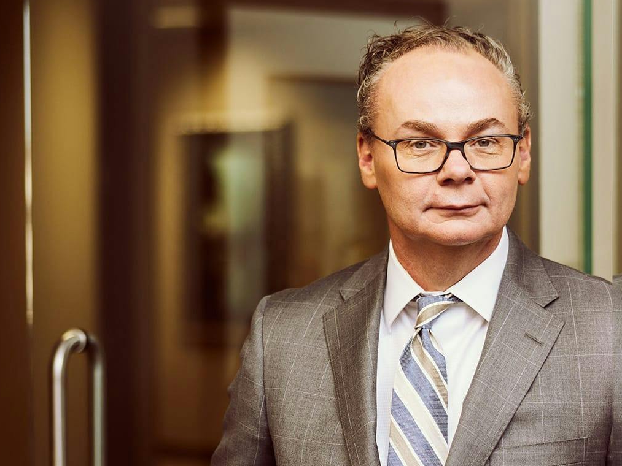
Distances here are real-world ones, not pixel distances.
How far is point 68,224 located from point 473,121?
0.85 meters

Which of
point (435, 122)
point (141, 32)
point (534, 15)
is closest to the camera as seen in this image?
point (435, 122)

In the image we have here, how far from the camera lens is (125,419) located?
1.70 metres

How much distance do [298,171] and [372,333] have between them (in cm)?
49

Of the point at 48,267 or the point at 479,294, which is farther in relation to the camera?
the point at 48,267

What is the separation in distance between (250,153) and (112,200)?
0.24m

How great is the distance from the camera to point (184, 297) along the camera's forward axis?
1.68 metres

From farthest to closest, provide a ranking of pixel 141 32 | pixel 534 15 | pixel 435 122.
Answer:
pixel 141 32
pixel 534 15
pixel 435 122

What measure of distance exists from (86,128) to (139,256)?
0.73ft

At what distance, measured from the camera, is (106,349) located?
1.71 meters

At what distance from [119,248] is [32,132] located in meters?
0.24

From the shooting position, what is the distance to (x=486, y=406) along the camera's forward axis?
1063 millimetres

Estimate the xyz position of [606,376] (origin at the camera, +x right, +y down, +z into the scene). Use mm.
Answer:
(301, 146, 1062)

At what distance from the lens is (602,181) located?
45.9 inches

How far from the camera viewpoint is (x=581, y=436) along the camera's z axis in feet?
3.46

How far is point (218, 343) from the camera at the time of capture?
1.68m

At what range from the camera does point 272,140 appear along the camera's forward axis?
5.30ft

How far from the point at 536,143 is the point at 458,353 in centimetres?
32

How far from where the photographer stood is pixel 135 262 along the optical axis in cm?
169

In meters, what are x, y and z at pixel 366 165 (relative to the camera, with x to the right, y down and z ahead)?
(0.06, -0.07, 1.14)

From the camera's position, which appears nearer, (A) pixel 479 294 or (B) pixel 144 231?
(A) pixel 479 294

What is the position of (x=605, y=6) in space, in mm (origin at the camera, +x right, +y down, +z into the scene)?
(322, -247, 1158)
